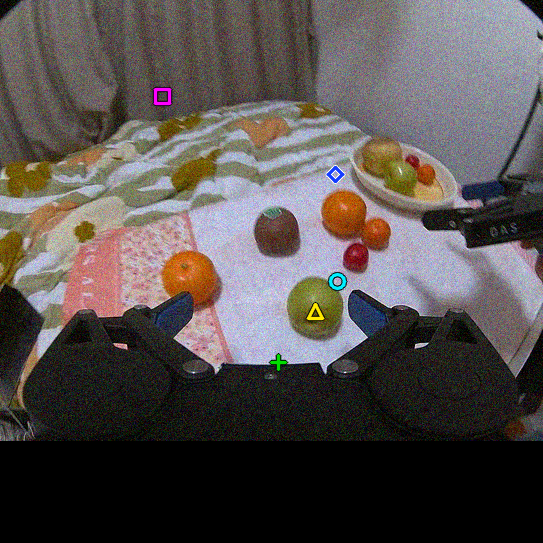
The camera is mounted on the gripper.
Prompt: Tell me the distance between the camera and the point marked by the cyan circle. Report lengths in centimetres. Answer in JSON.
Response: {"answer_cm": 27.3}

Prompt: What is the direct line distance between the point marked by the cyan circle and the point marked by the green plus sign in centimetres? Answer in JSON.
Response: {"answer_cm": 11.0}

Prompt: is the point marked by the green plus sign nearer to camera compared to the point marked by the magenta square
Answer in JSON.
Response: {"answer": true}

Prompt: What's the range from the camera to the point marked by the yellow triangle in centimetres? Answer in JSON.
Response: {"answer_cm": 20.3}

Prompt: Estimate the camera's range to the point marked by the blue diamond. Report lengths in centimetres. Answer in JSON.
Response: {"answer_cm": 41.6}

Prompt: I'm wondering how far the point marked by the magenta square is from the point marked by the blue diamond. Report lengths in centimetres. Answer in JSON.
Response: {"answer_cm": 121.2}

